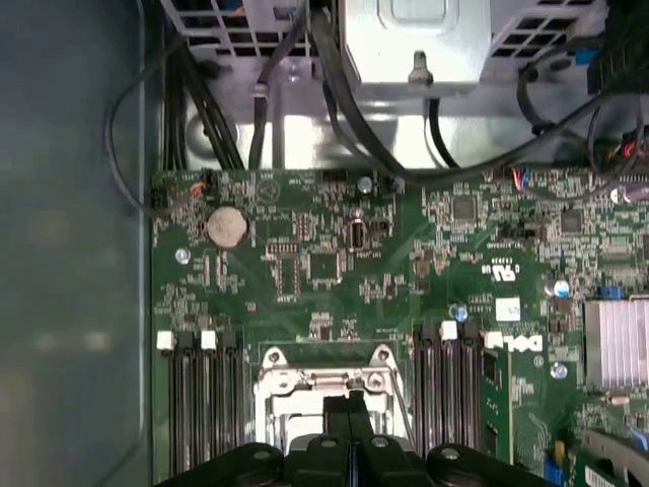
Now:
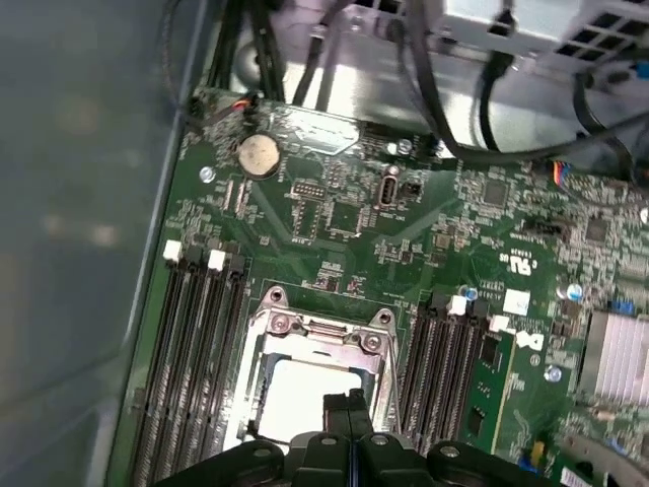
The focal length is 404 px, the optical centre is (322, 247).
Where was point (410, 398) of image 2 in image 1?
[424, 426]
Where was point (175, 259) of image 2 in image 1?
[170, 347]
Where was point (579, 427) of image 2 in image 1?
[596, 416]
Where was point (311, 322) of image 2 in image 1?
[313, 375]
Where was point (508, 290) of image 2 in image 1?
[497, 300]
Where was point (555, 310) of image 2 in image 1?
[547, 309]
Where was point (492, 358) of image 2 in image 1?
[493, 375]
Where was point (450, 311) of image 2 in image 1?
[443, 337]
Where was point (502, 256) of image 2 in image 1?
[484, 268]
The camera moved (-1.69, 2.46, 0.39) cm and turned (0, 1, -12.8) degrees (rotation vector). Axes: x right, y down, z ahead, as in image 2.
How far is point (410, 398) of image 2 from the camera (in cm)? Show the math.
In image 1: (424, 426)
Lens distortion: small
Without the rotation = (424, 426) rotated by (0, -1, 12.8) degrees = (375, 443)
Disparity in y = 443 - 398 = 45 px
Pixels from centre = 443 - 247 = 196 px
Depth = (focal length * move down - pixels from centre * move ahead) / disparity = (404 * 2.46 - 196 * 0.39) / 45 = (993.84 - 76.44) / 45 = 917.4 / 45 = 20.4 cm
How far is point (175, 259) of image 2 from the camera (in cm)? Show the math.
In image 1: (170, 347)
Lens distortion: small
Without the rotation = (170, 347) rotated by (0, -1, 12.8) degrees = (143, 311)
Disparity in y = 311 - 259 = 52 px
Pixels from centre = 311 - 247 = 64 px
Depth = (focal length * move down - pixels from centre * move ahead) / disparity = (404 * 2.46 - 64 * 0.39) / 52 = (993.84 - 24.96) / 52 = 968.88 / 52 = 18.6 cm
